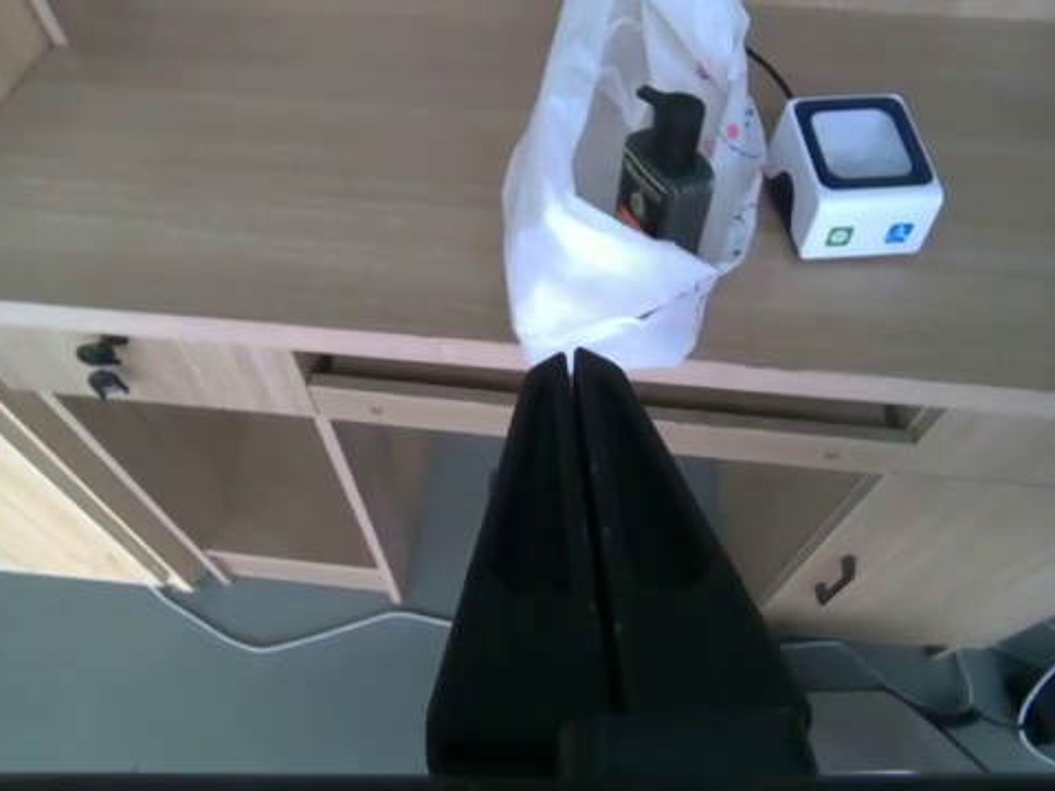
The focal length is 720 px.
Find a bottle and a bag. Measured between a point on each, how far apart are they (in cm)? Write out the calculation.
Bottle: pixel (667, 174), depth ≈ 45.1 cm
Bag: pixel (609, 286), depth ≈ 42.3 cm
Difference in the image plane ≈ 8.5 cm
Depth difference = 45.1 - 42.3 = 2.8 cm
Total distance = √(difference in the image plane² + depth difference²) = √(8.5² + 2.8²) = 8.9 cm
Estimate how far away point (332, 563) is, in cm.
104.2
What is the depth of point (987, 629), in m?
0.93
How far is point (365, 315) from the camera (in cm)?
50.6
